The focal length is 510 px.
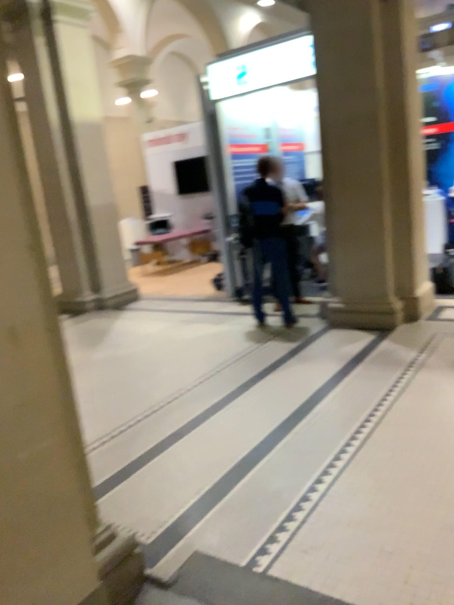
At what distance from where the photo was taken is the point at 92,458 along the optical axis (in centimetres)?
304

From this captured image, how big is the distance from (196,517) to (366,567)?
797 mm

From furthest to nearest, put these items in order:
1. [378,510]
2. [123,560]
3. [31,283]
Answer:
[378,510] > [123,560] > [31,283]

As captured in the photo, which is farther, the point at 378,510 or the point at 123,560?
the point at 378,510

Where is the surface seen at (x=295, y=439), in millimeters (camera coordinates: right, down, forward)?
(407, 840, 2990)

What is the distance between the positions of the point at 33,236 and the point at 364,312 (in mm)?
3766

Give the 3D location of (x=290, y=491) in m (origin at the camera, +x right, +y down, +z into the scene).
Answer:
(0.32, 0.95, 2.49)

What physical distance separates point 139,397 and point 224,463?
1.28 m

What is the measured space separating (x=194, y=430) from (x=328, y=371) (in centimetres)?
128

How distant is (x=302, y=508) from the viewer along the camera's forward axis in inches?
92.7

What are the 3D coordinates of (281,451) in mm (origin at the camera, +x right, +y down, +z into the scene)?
(312, 875, 2879)

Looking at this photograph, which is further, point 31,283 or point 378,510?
point 378,510

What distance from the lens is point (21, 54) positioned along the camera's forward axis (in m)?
1.68

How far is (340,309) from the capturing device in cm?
495

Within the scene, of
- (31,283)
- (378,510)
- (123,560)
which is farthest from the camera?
(378,510)

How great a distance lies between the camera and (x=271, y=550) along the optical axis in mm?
2105

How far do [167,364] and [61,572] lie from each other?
3005 millimetres

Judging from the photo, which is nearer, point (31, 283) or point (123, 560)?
point (31, 283)

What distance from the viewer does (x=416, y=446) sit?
276 cm

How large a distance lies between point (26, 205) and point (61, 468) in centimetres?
82

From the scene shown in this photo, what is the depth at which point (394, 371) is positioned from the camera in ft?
12.6

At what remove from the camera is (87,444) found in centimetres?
321

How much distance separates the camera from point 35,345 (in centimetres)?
154
